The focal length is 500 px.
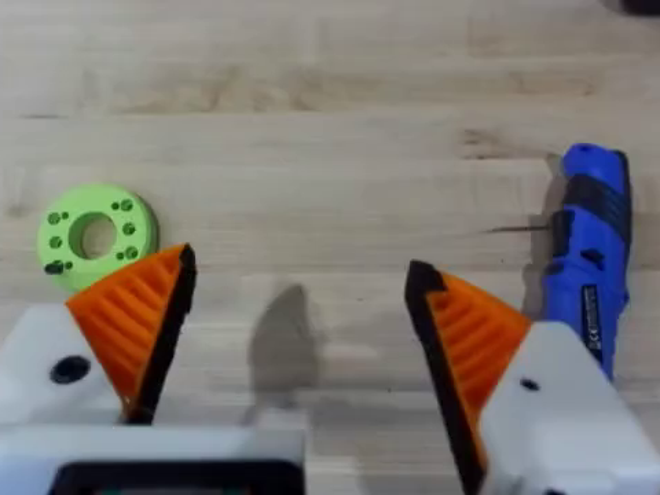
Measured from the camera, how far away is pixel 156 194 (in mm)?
400

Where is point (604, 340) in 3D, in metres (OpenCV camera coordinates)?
(0.178, 0.061, 0.342)

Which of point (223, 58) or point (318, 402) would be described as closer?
point (318, 402)

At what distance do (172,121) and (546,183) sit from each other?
30.6cm

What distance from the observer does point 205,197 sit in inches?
15.74

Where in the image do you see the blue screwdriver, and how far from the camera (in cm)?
(586, 268), 35.4 cm

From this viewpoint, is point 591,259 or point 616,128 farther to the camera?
point 616,128

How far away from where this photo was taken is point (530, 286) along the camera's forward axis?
39.0cm

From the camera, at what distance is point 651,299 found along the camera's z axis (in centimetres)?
39.0

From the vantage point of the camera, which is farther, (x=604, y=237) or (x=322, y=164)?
(x=322, y=164)

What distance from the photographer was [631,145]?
414mm

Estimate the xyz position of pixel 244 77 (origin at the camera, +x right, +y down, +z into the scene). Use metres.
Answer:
(-0.073, -0.145, 0.422)

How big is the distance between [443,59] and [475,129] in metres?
0.068

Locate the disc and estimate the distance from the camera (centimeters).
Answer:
(96, 237), 39.0 centimeters

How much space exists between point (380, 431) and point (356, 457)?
0.081 feet

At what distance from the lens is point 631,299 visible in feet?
1.278

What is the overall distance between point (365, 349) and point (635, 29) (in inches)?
13.79

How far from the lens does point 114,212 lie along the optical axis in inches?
14.78

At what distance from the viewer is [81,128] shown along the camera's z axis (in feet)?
1.348
